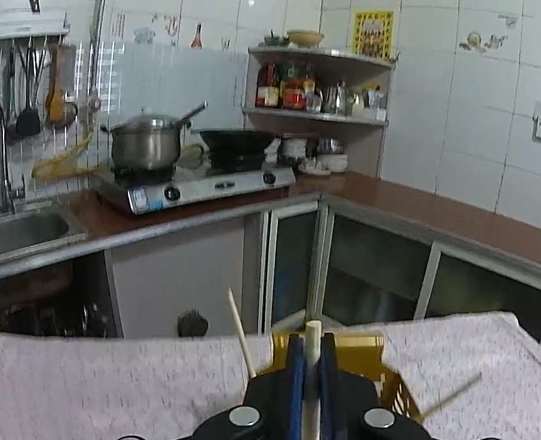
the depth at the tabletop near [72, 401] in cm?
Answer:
39.2 cm
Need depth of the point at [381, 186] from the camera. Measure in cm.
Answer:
178.3 cm
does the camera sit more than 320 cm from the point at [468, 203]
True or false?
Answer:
False
